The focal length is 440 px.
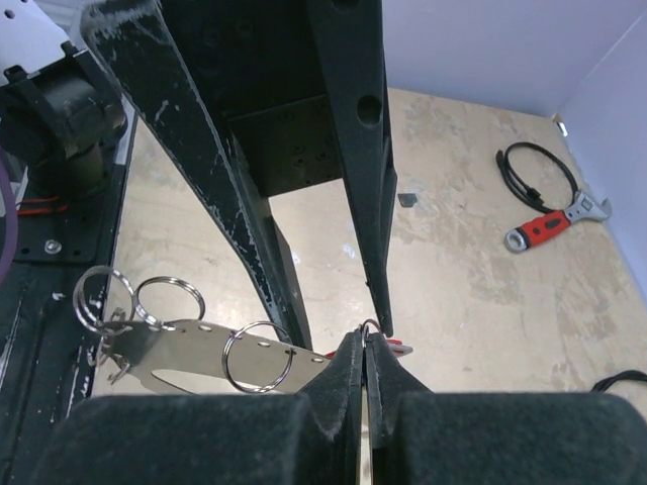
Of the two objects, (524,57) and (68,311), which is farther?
(524,57)

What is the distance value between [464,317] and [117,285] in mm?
379

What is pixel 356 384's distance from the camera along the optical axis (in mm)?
93

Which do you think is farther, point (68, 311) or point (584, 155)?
point (584, 155)

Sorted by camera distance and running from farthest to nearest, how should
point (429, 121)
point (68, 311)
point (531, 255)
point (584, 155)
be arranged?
1. point (584, 155)
2. point (429, 121)
3. point (531, 255)
4. point (68, 311)

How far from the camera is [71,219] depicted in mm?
459

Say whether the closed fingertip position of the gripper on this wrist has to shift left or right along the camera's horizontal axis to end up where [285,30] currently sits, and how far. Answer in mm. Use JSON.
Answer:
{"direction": "left", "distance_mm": 25}

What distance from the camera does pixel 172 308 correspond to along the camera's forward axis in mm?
445

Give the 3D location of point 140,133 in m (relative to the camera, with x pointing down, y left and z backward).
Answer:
(-0.130, 0.217, -0.552)

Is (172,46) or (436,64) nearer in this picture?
(172,46)

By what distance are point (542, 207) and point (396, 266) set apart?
0.954ft

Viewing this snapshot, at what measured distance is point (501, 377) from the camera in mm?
485

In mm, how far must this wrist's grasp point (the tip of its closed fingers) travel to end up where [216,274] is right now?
351

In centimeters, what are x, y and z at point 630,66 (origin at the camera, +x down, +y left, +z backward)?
(-29.9, -51.7, -68.6)

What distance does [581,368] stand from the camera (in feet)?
1.697

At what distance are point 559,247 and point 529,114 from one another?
1.091 ft

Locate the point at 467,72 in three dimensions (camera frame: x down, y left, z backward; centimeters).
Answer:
(-29.7, -25.2, -74.4)

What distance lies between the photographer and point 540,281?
22.79 inches

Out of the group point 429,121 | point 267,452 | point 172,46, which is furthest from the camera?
point 429,121

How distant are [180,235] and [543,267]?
1.567ft

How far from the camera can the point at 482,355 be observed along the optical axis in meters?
0.495

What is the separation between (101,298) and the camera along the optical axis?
0.433 m

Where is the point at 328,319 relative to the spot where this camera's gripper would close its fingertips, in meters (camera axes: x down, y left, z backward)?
(0.055, 0.008, -0.328)

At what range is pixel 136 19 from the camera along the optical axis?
0.385 ft

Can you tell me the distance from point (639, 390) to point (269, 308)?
1.918ft

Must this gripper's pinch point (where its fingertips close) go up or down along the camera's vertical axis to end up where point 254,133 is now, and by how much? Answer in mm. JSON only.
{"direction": "up", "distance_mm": 64}

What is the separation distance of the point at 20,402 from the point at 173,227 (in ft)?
0.670
